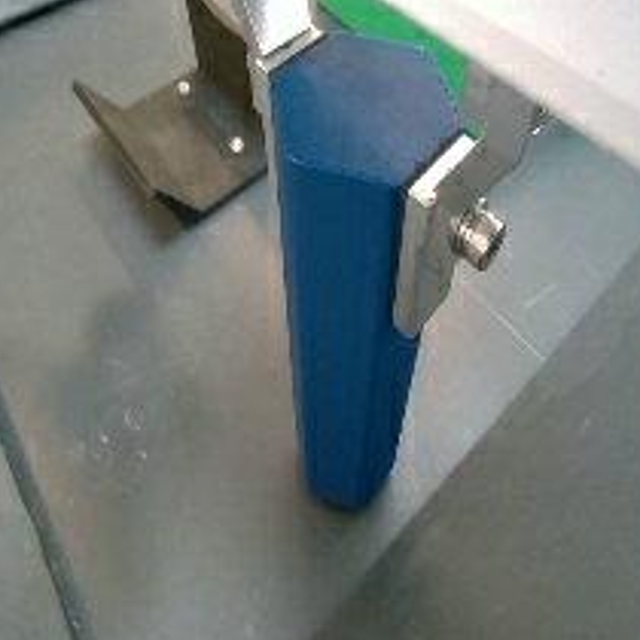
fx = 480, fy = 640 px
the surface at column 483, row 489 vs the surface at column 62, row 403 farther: the surface at column 62, row 403
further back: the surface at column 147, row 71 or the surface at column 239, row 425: the surface at column 147, row 71
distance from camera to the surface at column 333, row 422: 17.8 cm
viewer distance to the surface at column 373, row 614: 18.6 cm
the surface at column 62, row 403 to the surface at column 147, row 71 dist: 25.0 cm
